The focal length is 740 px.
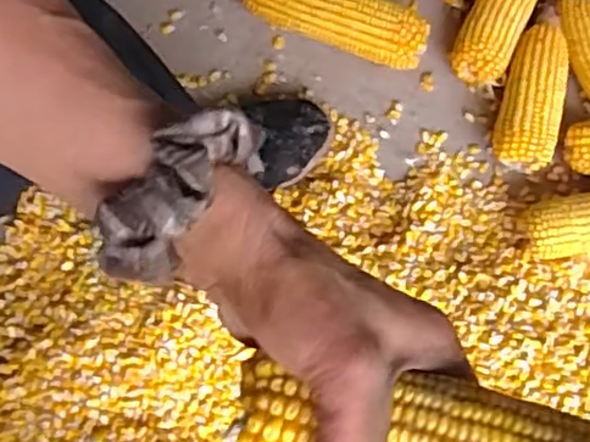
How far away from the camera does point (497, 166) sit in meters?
0.761

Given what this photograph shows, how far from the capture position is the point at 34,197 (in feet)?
2.621

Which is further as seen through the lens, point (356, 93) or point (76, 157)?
point (356, 93)

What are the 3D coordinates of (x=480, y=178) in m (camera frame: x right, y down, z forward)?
(0.197, -0.044, 0.762)

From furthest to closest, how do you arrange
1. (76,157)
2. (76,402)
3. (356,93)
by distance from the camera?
(356,93), (76,402), (76,157)

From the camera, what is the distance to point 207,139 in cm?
26.6

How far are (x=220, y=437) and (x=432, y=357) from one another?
1.575ft

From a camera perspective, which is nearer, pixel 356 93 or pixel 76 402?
pixel 76 402

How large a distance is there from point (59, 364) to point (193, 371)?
0.124 meters

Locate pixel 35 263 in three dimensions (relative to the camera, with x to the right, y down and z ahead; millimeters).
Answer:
(-256, 47, 782)

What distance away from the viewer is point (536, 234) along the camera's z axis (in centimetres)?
68.9

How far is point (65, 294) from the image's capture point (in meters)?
0.756

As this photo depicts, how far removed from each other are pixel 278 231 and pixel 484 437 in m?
0.105

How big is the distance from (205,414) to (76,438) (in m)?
0.117

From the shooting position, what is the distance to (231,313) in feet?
0.933

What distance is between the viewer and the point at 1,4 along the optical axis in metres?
0.284

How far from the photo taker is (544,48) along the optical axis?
0.733 meters

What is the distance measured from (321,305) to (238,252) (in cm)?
3.7

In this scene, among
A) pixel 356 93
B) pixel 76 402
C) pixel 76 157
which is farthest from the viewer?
pixel 356 93

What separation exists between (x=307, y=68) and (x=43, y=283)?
352 millimetres

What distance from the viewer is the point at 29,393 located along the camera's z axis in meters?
0.705

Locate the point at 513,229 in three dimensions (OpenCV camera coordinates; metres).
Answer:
(0.224, 0.009, 0.733)
